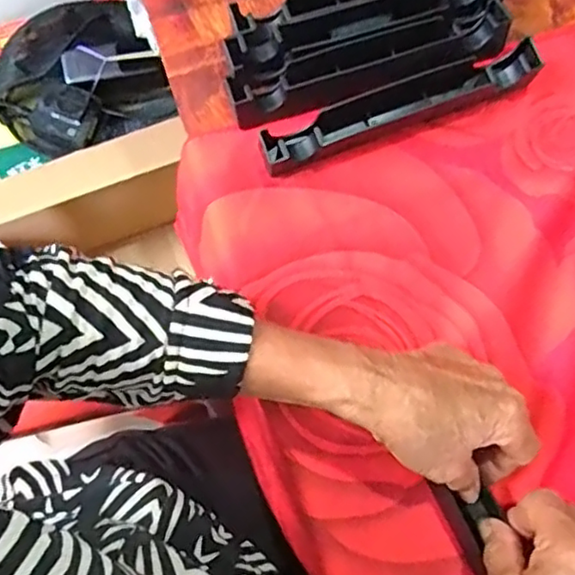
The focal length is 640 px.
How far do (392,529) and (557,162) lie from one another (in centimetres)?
26.6

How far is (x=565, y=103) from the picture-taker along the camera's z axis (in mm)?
448

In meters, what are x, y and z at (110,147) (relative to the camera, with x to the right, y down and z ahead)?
(-0.244, -0.193, 0.890)

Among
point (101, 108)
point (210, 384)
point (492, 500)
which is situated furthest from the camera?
point (101, 108)

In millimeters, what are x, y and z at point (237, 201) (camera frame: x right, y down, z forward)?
(-33, -57, 430)

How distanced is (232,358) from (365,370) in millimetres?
66

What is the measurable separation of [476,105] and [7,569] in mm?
390

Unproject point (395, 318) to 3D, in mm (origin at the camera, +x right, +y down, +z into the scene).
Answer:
(70, 20, 413)

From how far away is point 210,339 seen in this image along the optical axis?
0.315m

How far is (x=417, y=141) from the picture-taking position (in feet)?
1.453

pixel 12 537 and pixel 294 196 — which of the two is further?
pixel 294 196

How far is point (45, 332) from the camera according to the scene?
1.010 ft

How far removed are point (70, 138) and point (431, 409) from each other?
28.66 inches

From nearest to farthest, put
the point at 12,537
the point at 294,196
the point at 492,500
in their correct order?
1. the point at 12,537
2. the point at 492,500
3. the point at 294,196

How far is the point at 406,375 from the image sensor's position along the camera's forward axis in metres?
0.321

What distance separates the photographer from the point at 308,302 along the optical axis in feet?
1.360

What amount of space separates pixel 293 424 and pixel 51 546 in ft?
0.600

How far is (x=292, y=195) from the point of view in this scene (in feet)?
1.426

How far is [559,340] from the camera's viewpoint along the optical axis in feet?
1.338

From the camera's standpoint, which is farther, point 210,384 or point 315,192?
point 315,192

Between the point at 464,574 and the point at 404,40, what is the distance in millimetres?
346

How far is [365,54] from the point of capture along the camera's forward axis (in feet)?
1.439

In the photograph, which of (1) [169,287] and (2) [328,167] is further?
(2) [328,167]
